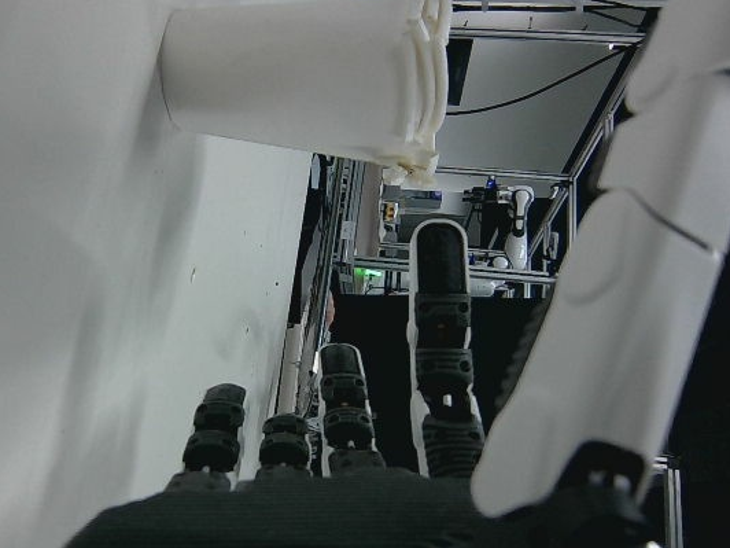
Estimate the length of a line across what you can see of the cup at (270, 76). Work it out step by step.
True size ≈ 11.2 cm
Edges: (159, 71), (448, 86)
Size in pixels = √((448 - 159)² + (86 - 71)²) = 289 px
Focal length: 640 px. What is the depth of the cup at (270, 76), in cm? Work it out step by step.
Distance = focal length × true size / size in pixels = 640 × 11.2 / 289 = 24.8 cm
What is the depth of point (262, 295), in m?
0.496
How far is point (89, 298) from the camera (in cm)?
21.0
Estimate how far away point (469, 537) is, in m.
0.077
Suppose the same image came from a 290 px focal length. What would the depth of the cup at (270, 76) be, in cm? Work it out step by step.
Distance = focal length × true size / size in pixels = 290 × 11.2 / 289 = 11.2 cm
